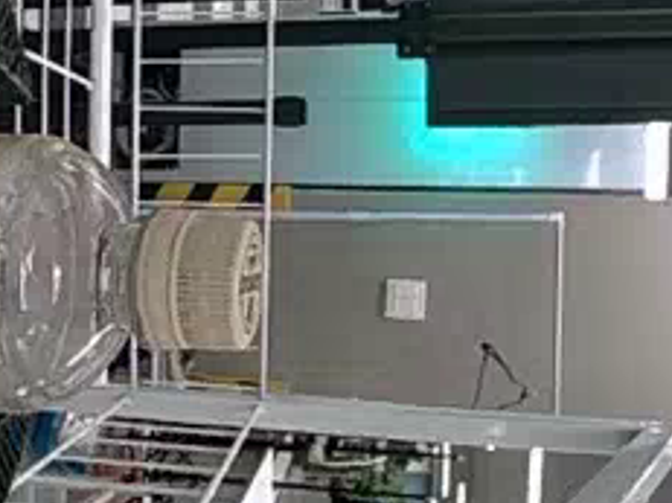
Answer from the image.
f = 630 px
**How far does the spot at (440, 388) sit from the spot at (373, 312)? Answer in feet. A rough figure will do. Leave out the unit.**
1

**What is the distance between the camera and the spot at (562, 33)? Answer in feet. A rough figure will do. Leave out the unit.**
4

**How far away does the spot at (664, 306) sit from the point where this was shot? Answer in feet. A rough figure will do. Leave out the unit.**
6

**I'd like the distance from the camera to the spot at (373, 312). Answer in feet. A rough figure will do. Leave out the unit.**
7

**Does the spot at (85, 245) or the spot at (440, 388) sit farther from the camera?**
spot at (440, 388)

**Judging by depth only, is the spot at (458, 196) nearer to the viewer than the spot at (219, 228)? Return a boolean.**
False

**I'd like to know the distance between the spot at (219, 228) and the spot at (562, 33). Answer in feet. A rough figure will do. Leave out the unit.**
4

